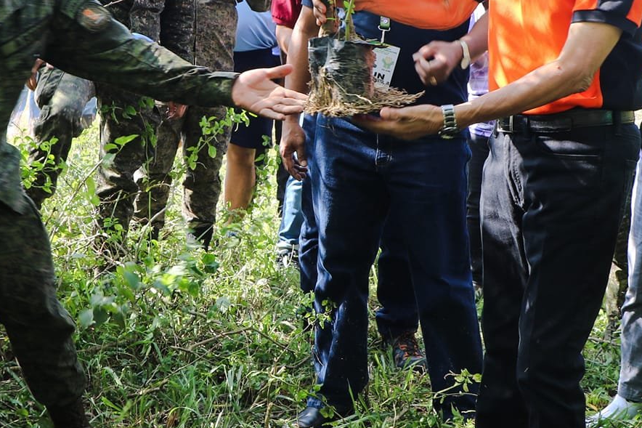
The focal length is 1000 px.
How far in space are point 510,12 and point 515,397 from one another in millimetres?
1256

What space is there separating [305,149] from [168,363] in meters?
1.15

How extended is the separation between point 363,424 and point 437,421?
292mm

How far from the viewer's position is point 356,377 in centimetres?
421

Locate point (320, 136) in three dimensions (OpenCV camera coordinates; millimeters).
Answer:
(-5, -322, 4148)

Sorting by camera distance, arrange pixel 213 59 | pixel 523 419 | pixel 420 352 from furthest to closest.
pixel 213 59
pixel 420 352
pixel 523 419

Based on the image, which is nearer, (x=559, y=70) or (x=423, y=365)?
(x=559, y=70)

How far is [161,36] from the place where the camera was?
18.3 feet

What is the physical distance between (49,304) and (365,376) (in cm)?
154

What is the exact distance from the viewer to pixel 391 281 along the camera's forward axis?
5000 millimetres

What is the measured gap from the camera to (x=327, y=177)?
4097 mm

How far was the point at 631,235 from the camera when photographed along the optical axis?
453 centimetres

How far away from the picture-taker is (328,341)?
4.28 m

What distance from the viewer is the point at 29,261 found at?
122 inches

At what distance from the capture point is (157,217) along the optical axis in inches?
201

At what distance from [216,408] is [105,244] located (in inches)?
42.3

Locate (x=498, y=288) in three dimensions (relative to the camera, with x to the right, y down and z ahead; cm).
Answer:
(57, 24, 332)

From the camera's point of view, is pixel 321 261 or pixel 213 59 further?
pixel 213 59

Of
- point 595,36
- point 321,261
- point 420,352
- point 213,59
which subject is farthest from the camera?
point 213,59

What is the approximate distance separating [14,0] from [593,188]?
1866 millimetres

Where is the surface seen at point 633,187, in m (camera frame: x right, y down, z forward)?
(1.41, -0.13, 4.73)

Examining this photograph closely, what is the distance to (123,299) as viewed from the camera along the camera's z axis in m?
4.10
